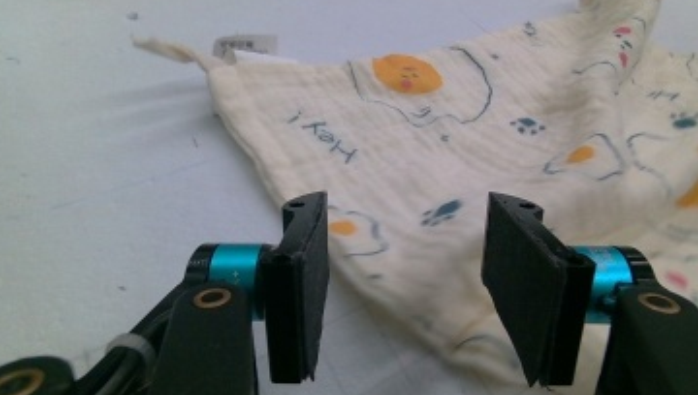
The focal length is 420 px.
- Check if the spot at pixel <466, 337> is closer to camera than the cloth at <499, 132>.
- Yes.
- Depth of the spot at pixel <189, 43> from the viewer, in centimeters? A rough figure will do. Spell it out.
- Twenty-two centimetres.
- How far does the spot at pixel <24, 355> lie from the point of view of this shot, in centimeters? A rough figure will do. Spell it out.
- Twelve centimetres.
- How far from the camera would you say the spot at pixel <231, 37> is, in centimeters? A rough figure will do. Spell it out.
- Twenty-three centimetres.
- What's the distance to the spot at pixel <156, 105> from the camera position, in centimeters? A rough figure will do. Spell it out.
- Nineteen centimetres.
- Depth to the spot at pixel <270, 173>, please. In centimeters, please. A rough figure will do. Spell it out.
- Seventeen centimetres.
